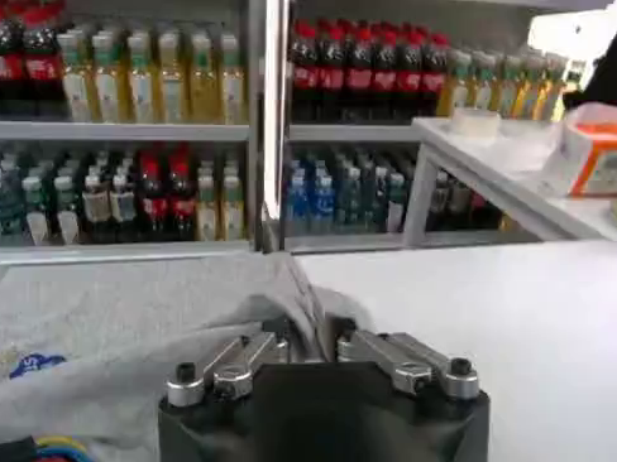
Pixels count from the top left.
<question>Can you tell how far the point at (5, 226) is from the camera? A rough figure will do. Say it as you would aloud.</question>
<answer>One hundred five centimetres</answer>
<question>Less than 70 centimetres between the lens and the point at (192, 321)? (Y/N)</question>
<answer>Y</answer>
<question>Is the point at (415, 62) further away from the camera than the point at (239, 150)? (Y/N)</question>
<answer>N</answer>
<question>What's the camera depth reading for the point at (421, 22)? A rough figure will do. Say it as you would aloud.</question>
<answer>One hundred thirty-five centimetres</answer>
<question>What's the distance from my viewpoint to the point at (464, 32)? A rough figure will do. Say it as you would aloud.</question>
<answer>One hundred forty-one centimetres</answer>
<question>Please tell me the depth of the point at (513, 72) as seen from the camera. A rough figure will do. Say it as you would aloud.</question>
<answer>One hundred sixteen centimetres</answer>
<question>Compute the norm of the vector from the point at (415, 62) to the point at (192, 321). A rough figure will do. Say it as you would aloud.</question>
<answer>One hundred centimetres</answer>
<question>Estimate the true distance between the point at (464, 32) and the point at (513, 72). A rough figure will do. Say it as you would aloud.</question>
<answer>Thirty-four centimetres</answer>
